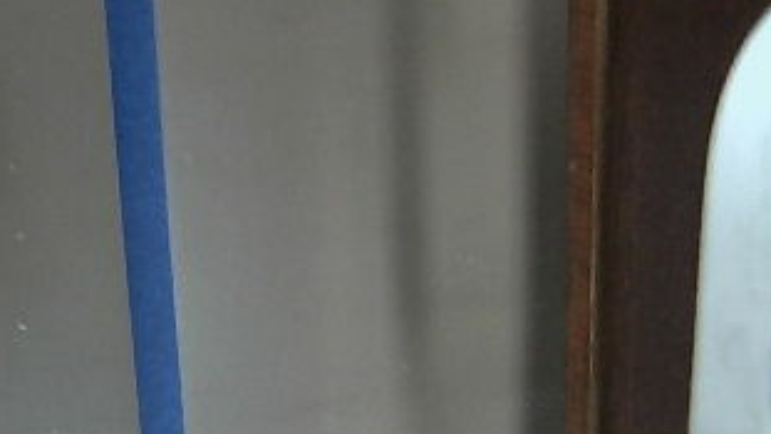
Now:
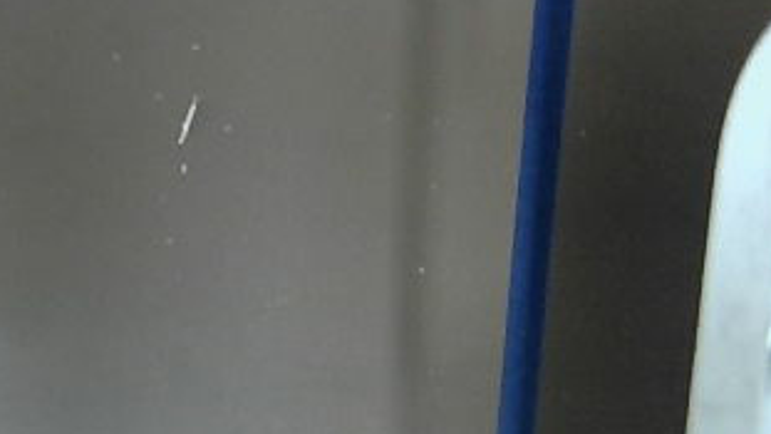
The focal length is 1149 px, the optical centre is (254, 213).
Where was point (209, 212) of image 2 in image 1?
out of view
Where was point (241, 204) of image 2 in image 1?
out of view
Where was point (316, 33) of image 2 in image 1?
out of view
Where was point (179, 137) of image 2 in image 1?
out of view
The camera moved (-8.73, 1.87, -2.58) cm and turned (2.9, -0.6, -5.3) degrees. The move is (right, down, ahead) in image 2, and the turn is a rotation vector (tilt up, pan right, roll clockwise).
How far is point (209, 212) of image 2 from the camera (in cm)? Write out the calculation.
Match in image 1: out of view, so can't triangulate
Depth by eye ≈ 25.1 cm
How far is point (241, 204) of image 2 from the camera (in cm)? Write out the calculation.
Match in image 1: out of view, so can't triangulate
Depth by eye ≈ 25.3 cm
